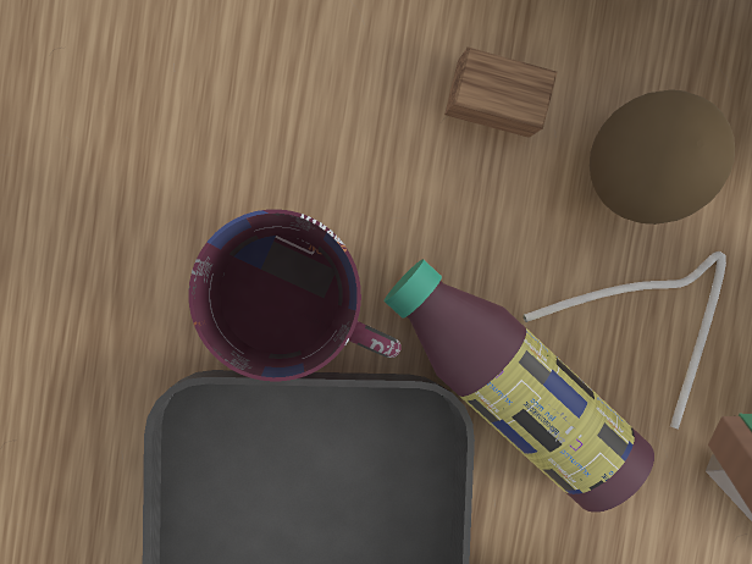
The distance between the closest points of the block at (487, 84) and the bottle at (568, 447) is 83mm.
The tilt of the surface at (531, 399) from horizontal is 8 deg.
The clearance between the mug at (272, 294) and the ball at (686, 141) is 133mm.
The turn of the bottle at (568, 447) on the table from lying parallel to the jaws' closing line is 42 deg.
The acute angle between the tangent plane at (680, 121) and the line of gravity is 66 deg.
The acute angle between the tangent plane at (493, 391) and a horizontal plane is 31 deg.
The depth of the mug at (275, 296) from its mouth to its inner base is 76mm.
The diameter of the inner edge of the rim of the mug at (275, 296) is 70mm.
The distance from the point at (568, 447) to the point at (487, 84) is 191mm.
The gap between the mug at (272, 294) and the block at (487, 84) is 100mm.
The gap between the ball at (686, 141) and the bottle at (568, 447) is 77mm.
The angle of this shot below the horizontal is 83 deg.
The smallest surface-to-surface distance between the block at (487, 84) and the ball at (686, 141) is 27mm.
